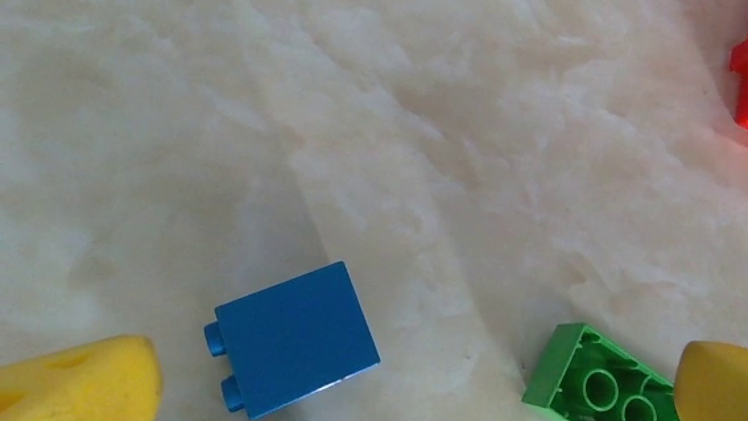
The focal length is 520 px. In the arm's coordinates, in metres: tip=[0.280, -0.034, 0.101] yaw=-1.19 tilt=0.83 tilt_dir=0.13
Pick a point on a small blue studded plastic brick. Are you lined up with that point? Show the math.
Small blue studded plastic brick: pixel (294, 337)
Spot straight below the gripper: (361, 362)
Error right in the image: about -0.019 m
Error up in the image: about 0.007 m
Image right, in the arm's axes = (cos(yaw), sin(yaw)) = (cos(-1.19), sin(-1.19)) = (0.372, -0.928)
Image up, in the arm's axes = (-sin(yaw), cos(yaw)) = (0.928, 0.372)
Move = error right * image right + error up * image up = -0.019 * (0.372, -0.928) + 0.007 * (0.928, 0.372) = (-0.001, 0.020) m
Target = tip + move = (0.280, -0.034) + (-0.001, 0.020) = (0.279, -0.014) m
Distance to move = sqrt((-0.001)^2 + 0.020^2) = 0.02002 m
Lined up (within 0.02 m)? 0.02002 >= 0.02, so no
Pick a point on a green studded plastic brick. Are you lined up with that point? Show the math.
Green studded plastic brick: pixel (587, 386)
Spot straight below the gripper: (361, 362)
Error right in the image: about 0.082 m
Error up in the image: about -0.007 m
Image right, in the arm's axes = (cos(yaw), sin(yaw)) = (cos(-1.19), sin(-1.19)) = (0.372, -0.928)
Image up, in the arm's axes = (-sin(yaw), cos(yaw)) = (0.928, 0.372)
Move = error right * image right + error up * image up = 0.082 * (0.372, -0.928) + (-0.007) * (0.928, 0.372) = (0.024, -0.079) m
Target = tip + move = (0.280, -0.034) + (0.024, -0.079) = (0.304, -0.113) m
Distance to move = sqrt(0.024^2 + (-0.079)^2) = 0.083 m
Lined up (within 0.02 m)? 0.083 >= 0.02, so no
